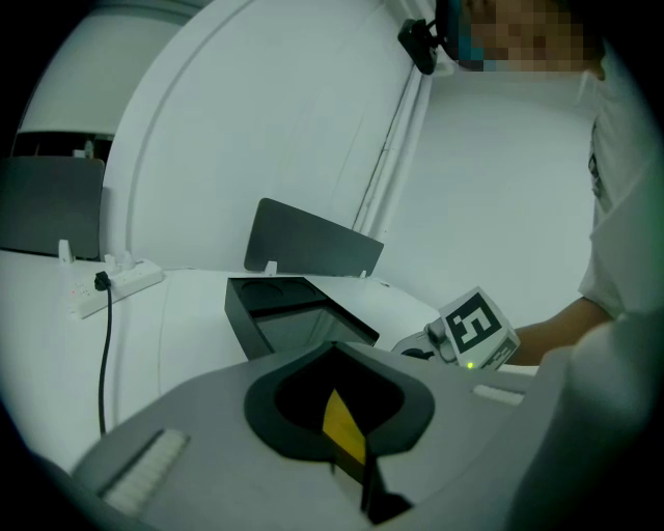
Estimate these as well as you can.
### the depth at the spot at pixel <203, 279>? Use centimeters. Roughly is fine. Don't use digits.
thirty-six centimetres

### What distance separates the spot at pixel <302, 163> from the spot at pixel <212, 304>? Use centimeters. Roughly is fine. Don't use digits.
fifty-eight centimetres

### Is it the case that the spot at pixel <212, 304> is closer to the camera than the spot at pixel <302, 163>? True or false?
true

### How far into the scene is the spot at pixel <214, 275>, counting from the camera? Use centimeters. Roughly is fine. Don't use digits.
forty centimetres

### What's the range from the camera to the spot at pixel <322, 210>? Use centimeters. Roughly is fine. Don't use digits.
seventy-one centimetres

